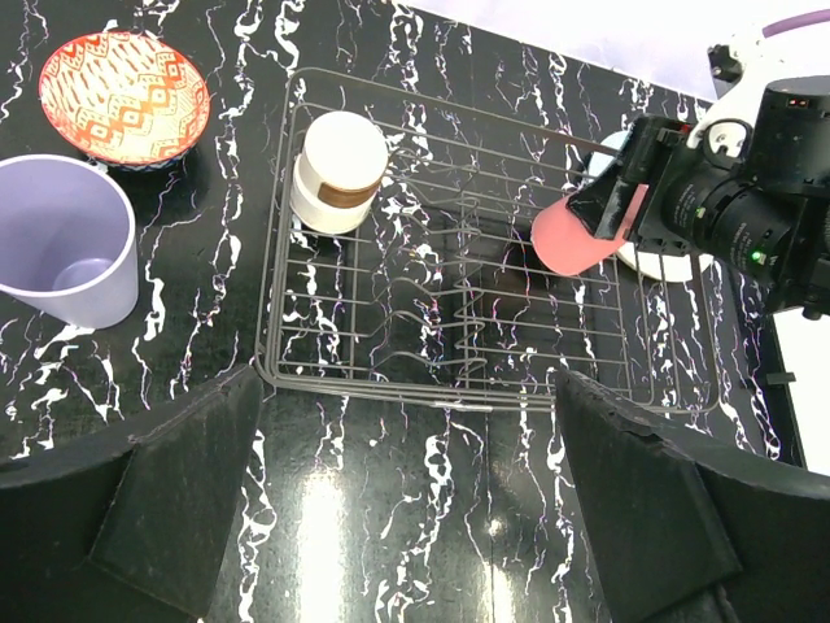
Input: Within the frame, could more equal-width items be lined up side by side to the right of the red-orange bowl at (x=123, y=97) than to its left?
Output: yes
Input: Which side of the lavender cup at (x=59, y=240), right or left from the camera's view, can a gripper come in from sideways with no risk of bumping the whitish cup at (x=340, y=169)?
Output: left
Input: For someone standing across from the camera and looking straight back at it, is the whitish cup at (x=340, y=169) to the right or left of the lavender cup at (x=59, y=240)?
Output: left
